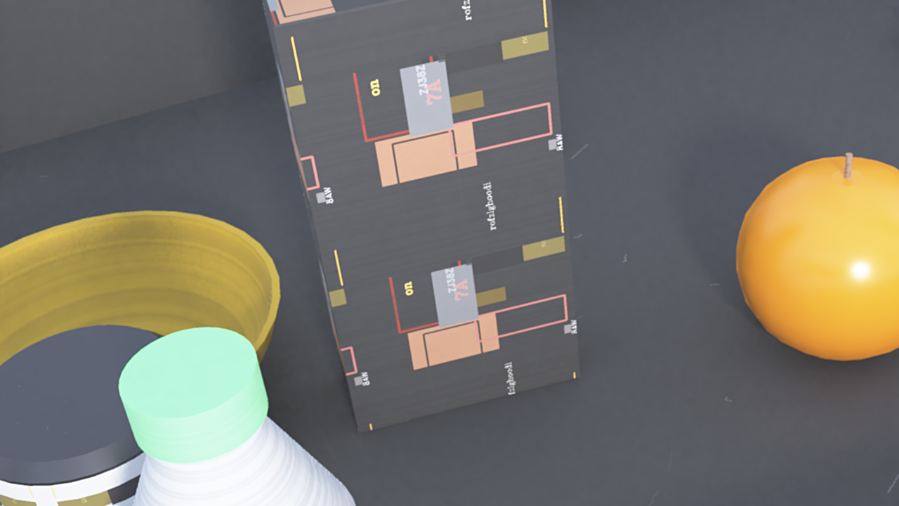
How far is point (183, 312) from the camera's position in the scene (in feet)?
1.919

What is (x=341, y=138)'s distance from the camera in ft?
1.487

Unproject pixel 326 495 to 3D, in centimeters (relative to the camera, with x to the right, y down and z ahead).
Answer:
(-2.9, 5.7, 31.1)

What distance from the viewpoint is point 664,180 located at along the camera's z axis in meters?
0.650

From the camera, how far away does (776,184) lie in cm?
51.6

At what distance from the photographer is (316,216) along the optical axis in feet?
1.535

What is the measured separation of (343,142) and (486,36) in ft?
0.197

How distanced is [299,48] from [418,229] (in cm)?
8.5

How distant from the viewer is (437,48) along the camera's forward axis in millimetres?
443

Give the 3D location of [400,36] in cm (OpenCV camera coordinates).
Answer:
(-1.6, -7.1, 43.8)

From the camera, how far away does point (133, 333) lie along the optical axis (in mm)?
395

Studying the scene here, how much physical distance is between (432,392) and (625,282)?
0.113 metres

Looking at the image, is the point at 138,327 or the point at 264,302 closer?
the point at 264,302

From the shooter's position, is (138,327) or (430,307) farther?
(138,327)

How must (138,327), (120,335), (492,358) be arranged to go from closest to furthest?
1. (120,335)
2. (492,358)
3. (138,327)

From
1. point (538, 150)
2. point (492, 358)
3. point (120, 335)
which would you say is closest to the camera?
point (120, 335)

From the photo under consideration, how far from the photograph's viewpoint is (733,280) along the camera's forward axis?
58.0cm

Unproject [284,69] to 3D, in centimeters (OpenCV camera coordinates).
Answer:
(-5.4, -6.0, 43.4)

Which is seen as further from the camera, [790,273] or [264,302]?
[264,302]

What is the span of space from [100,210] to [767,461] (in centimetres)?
37.1

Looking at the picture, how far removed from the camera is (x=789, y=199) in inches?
19.80

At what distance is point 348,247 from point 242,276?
103 millimetres

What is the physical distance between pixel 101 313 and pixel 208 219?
0.216 ft
